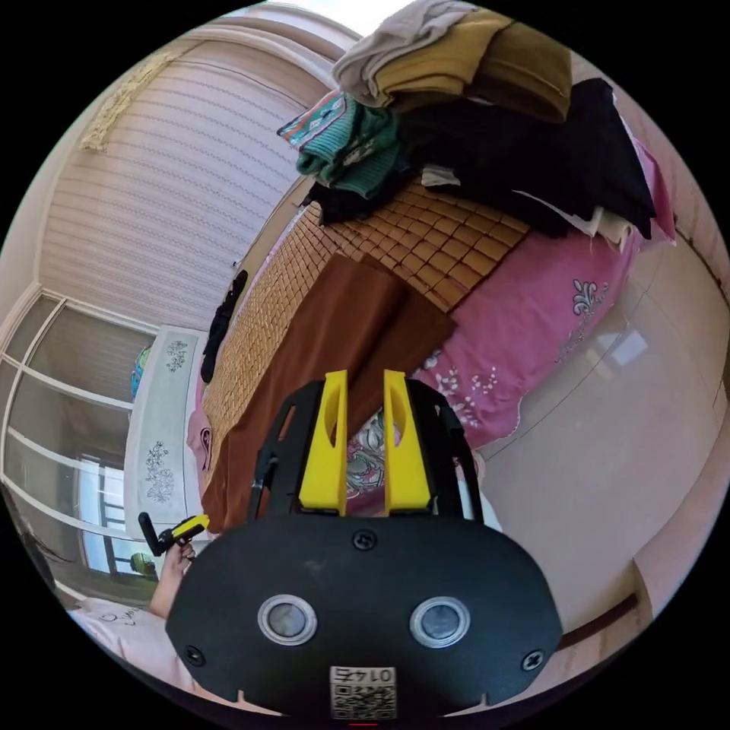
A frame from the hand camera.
What distance is the spot at pixel 230,203 from the camera at, in cm?
112.5
Tell me how far into the scene the spot at pixel 473,338 sits, measured from the camera. (Unit: cm)
19.0
What's the range from the camera to the spot at pixel 360,299, in cm?
29.3
What is the range offset of the spot at pixel 252,403 behind the spot at pixel 407,211, in cm?
21.0
Based on this photo, what's the distance between the spot at pixel 262,304 and the spot at pixel 356,290, in cm?
50.8
Give me the range from the camera to the spot at pixel 262,304. (Unit: cm)
66.3
